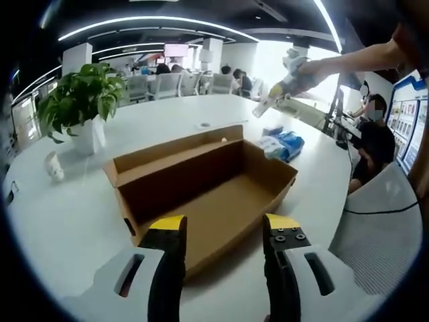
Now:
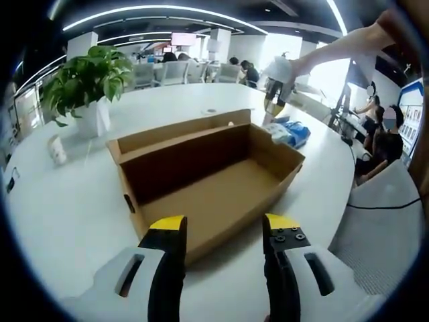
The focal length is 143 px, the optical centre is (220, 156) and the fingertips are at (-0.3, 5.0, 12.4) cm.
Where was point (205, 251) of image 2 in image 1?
[203, 267]
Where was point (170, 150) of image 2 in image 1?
[166, 171]
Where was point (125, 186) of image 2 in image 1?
[123, 209]
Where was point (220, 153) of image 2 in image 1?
[215, 171]
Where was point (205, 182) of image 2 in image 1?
[202, 200]
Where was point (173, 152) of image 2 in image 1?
[170, 172]
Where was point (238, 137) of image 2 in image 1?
[232, 153]
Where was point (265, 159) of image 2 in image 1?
[259, 175]
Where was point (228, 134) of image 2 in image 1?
[223, 151]
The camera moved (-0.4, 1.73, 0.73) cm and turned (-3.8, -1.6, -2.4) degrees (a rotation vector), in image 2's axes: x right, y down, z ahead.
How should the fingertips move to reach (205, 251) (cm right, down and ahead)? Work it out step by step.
Match in image 1: (203, 267)
Lens distortion: too large to triangulate
Depth by eye ≈ 15.0 cm
Right of the camera ≈ -1.9 cm
Down from the camera ≈ 12.0 cm
From the fingertips = (right, down, depth) - fingertips = (-1.9, 12.0, 15.0) - (-0.3, 5.0, 12.4) = (-1.6, 7.0, 2.6) cm
Would closing now pinch that exact spot? no
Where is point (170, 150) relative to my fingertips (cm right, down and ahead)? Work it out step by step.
Match in image 1: (166, 171)
Lens distortion: too large to triangulate
Depth by eye ≈ 22.6 cm
Right of the camera ≈ -8.3 cm
Down from the camera ≈ -0.9 cm
From the fingertips = (right, down, depth) - fingertips = (-8.3, -0.9, 22.6) - (-0.3, 5.0, 12.4) = (-8.0, -5.9, 10.2) cm
Would closing now pinch that exact spot? no
